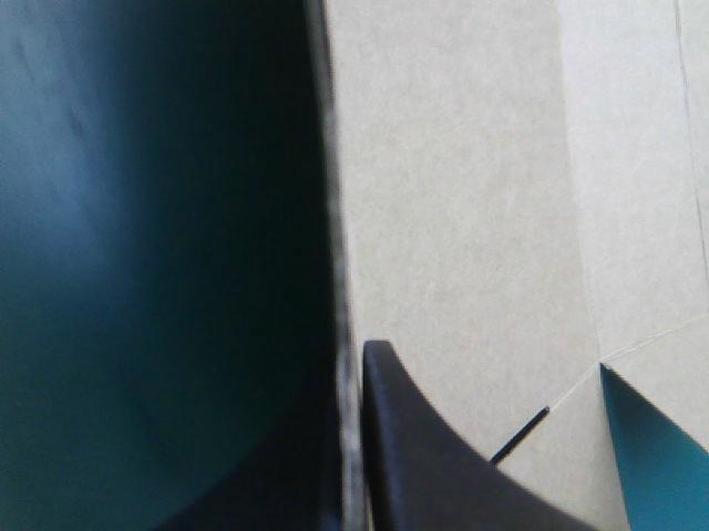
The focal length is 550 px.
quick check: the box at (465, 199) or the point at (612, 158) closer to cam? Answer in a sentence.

Of the box at (465, 199) and the point at (612, 158), the one in front from the camera's view is the box at (465, 199).

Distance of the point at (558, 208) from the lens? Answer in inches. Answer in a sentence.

The point at (558, 208) has a depth from the camera of 11.6 inches.

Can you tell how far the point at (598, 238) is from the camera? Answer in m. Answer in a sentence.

The point at (598, 238) appears at a camera distance of 0.307 meters.

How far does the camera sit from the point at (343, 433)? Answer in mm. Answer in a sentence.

The point at (343, 433) is at a depth of 86 millimeters.

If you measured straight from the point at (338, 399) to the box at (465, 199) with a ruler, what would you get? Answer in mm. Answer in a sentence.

The Euclidean distance from the point at (338, 399) to the box at (465, 199) measures 190 millimeters.

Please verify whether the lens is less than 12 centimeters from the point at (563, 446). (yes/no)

no

